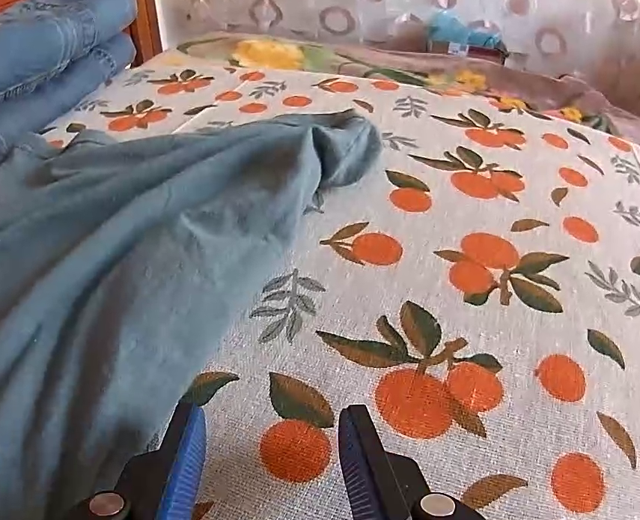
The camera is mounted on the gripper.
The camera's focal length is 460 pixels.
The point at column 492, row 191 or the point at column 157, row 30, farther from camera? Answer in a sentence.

When the point at column 492, row 191 and the point at column 157, row 30 are compared by camera distance, the farther is the point at column 157, row 30.

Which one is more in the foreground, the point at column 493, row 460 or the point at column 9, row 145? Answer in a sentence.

Between the point at column 493, row 460 and the point at column 9, row 145, the one that comes first in depth is the point at column 493, row 460.

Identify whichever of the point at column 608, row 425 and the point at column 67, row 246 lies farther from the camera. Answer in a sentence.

Comparing the point at column 608, row 425 with the point at column 67, row 246, the object at greater depth is the point at column 67, row 246.

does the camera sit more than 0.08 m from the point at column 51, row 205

Yes.

